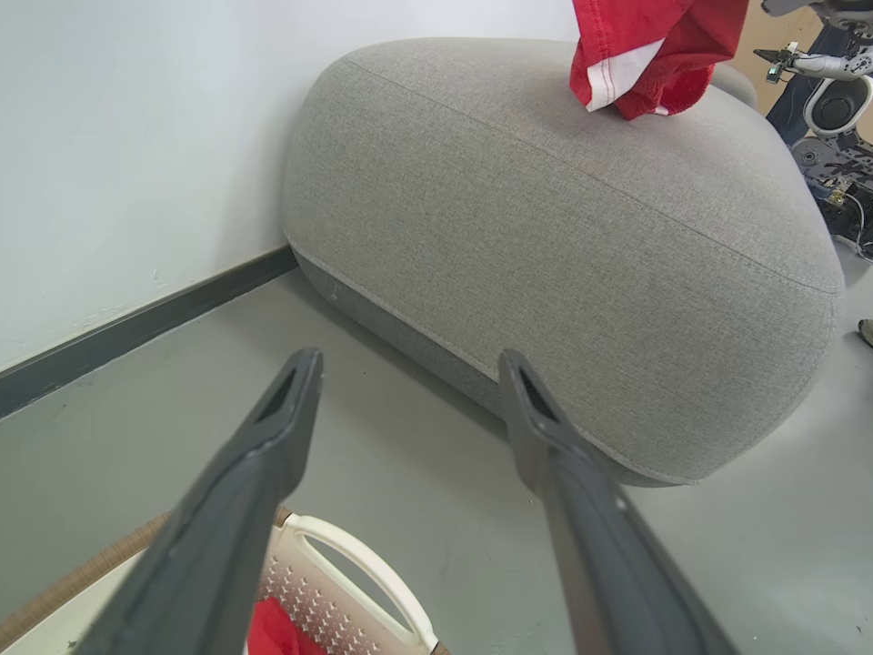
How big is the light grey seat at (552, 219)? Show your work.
Real size ~ 50.9 cm
Edges: (311, 90), (819, 362)
Size in the image = sqrt((819 - 311)**2 + (362 - 90)**2) = 576 px
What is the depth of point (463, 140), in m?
0.374
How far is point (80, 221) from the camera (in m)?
0.367
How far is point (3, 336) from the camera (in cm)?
36.5
